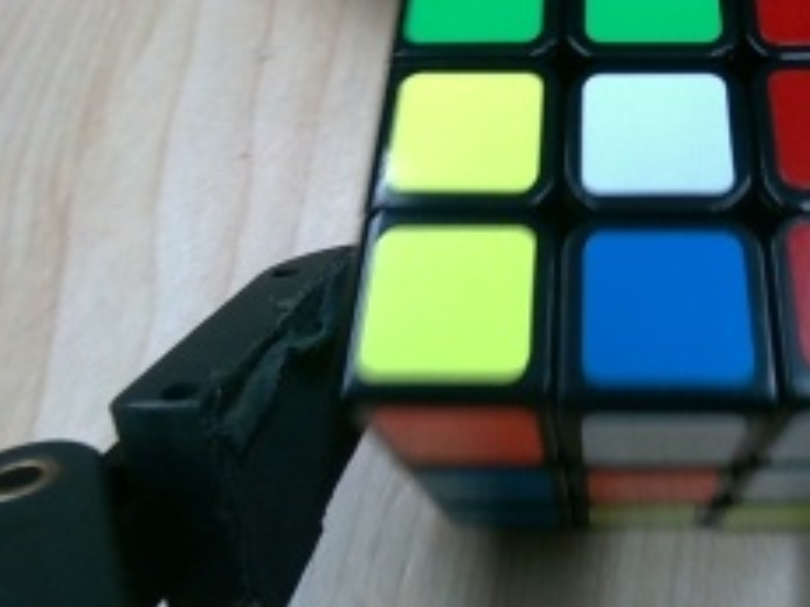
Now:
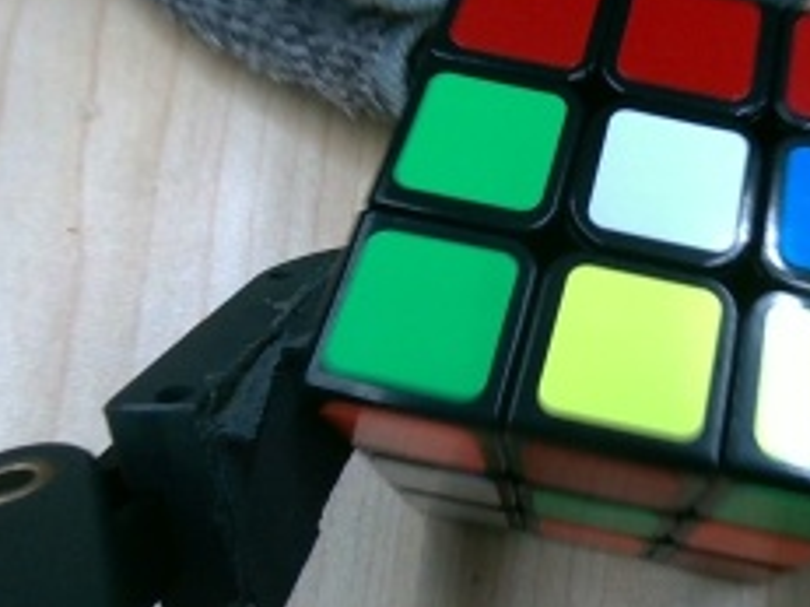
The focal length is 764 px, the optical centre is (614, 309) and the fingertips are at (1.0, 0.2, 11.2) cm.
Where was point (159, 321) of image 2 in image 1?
[315, 240]
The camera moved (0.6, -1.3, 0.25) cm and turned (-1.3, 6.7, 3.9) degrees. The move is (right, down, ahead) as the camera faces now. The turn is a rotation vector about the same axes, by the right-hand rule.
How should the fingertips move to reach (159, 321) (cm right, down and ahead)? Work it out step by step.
Match in image 1: (315, 240)
Lens distortion: small
With the camera's turn undone = (315, 240) rotated by (1.3, -6.7, -3.9) degrees = (201, 243)
Shift in y = 243 − 321 = -78 px
Pixels from centre = 243 − 309 = -66 px
Depth = (focal length × move down − pixels from centre × move ahead) ÷ shift = (764 × (-1.3) − (-66) × 0.25) ÷ (-78) = (-993.2 − (-16.5)) ÷ (-78) = -976.7 ÷ (-78) = 12.5 cm
Right of the camera = (x − centre x) × depth ÷ focal length = (159 − 614) × 12.5 ÷ 764 = -7.4 cm
Down from the camera = (y − centre y) × depth ÷ focal length = (321 − 309) × 12.5 ÷ 764 = 0.2 cm
Offset = (right, down, depth) − fingertips = (-7.4, 0.2, 12.5) − (1.0, 0.2, 11.2) = (-8.4, 0.0, 1.3) cm
Would closing now pinch that exact spot? no
